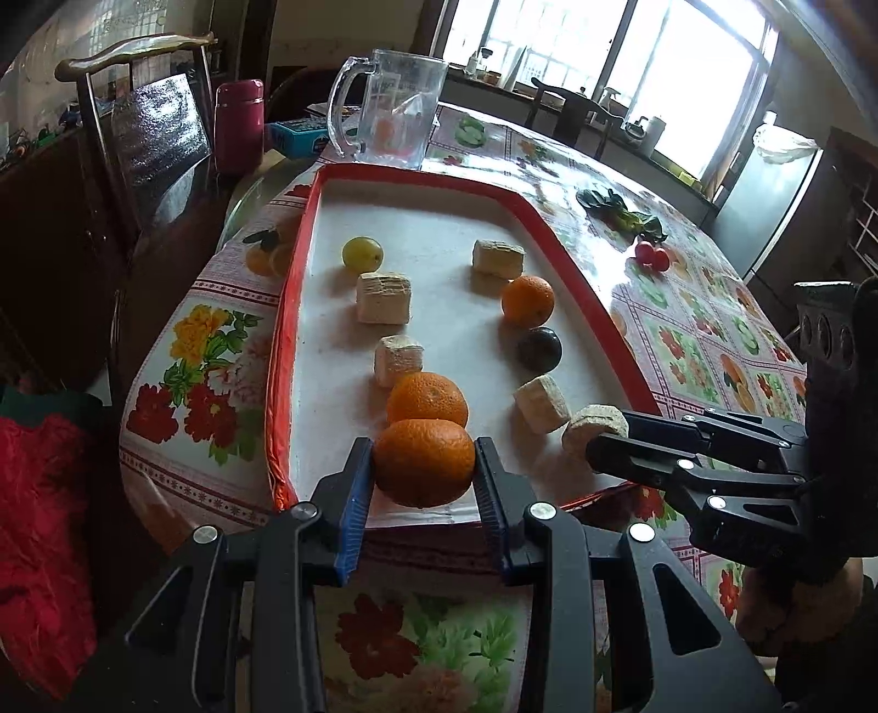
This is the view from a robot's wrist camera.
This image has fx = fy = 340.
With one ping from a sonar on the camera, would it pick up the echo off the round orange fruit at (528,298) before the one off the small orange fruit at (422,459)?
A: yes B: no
B
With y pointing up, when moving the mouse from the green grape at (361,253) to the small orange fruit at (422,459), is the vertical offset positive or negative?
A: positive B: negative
B
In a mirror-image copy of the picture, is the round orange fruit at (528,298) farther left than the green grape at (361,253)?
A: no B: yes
B
